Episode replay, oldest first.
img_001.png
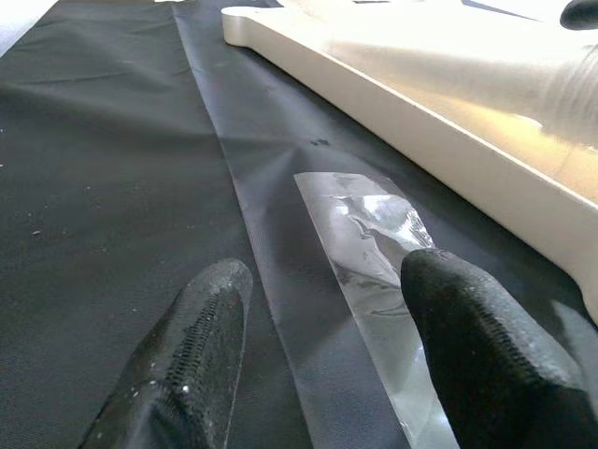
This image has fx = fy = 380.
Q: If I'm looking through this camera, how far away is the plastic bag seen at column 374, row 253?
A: ~185 millimeters
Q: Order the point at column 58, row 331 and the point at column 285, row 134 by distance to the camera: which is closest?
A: The point at column 58, row 331
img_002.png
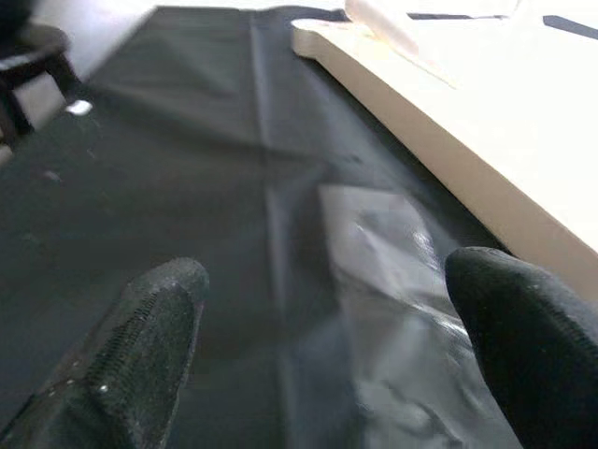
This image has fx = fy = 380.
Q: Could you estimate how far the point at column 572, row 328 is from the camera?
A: ~62 millimeters
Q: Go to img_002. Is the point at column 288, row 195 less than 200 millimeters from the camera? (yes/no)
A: No
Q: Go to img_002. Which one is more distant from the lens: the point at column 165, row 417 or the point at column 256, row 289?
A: The point at column 256, row 289
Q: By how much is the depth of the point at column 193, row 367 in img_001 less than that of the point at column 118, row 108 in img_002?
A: 298 millimeters
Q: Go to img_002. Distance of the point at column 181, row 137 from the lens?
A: ~322 millimeters
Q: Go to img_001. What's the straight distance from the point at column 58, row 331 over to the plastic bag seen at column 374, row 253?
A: ~139 millimeters
